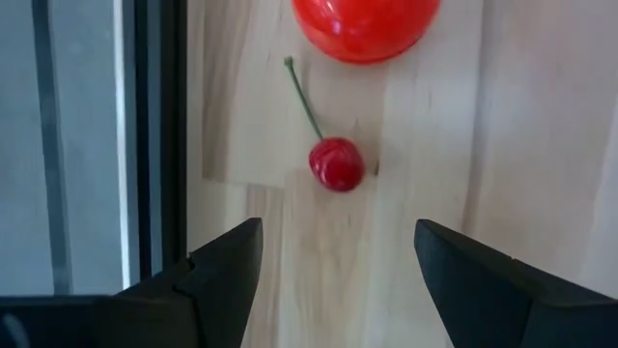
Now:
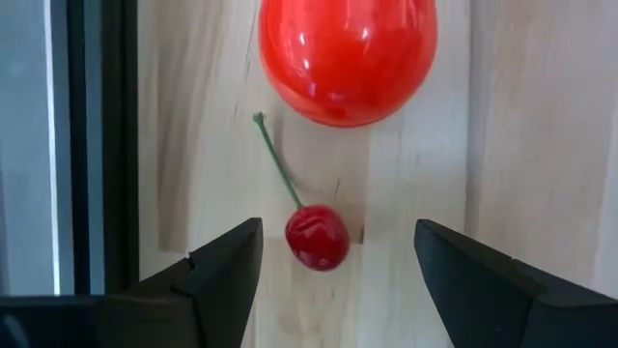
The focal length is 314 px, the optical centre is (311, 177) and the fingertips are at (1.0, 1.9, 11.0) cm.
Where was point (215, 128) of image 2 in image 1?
[251, 72]
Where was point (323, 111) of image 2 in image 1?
[345, 48]
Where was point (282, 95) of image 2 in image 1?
[309, 37]
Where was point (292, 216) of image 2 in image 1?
[315, 146]
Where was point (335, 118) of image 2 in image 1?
[355, 54]
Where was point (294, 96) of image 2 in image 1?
[320, 36]
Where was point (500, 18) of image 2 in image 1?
out of view
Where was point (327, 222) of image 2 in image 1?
[345, 150]
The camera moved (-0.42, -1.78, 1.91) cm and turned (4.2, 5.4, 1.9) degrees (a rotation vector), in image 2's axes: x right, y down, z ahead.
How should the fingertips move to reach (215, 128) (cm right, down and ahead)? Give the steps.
Match in image 1: (251, 72)
Lens distortion: small
Corrected for the turn = (251, 72) rotated by (-4.2, -5.4, -1.9) degrees = (218, 97)
Parallax in y = 97 - 128 = -31 px
Pixels from centre = 97 - 177 = -80 px
Depth = (focal length * move down - pixels from centre * move ahead) / parallax = (314 * (-1.78) - (-80) * 1.91) / (-31) = (-558.92 - (-152.8)) / (-31) = -406.12 / (-31) = 13.1 cm
Right of the camera = (x - centre x) * depth / focal length = (215 - 311) * 13.1 / 314 = -4.0 cm
Down from the camera = (y - centre y) * depth / focal length = (128 - 177) * 13.1 / 314 = -2.0 cm
From the fingertips = (right, down, depth) - fingertips = (-4.0, -2.0, 13.1) - (1.0, 1.9, 11.0) = (-5.0, -3.9, 2.1) cm
Would closing now pinch that exact spot? no
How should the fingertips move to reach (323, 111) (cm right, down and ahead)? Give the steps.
Match in image 1: (345, 48)
Lens distortion: small
Corrected for the turn = (345, 48) rotated by (-4.2, -5.4, -1.9) degrees = (311, 74)
Parallax in y = 74 - 111 = -37 px
Pixels from centre = 74 - 177 = -103 px
Depth = (focal length * move down - pixels from centre * move ahead) / parallax = (314 * (-1.78) - (-103) * 1.91) / (-37) = (-558.92 - (-196.73)) / (-37) = -362.19 / (-37) = 9.8 cm
Right of the camera = (x - centre x) * depth / focal length = (323 - 311) * 9.8 / 314 = 0.4 cm
Down from the camera = (y - centre y) * depth / focal length = (111 - 177) * 9.8 / 314 = -2.1 cm
From the fingertips = (right, down, depth) - fingertips = (0.4, -2.1, 9.8) - (1.0, 1.9, 11.0) = (-0.6, -4.0, -1.2) cm
Would closing now pinch that exact spot? no
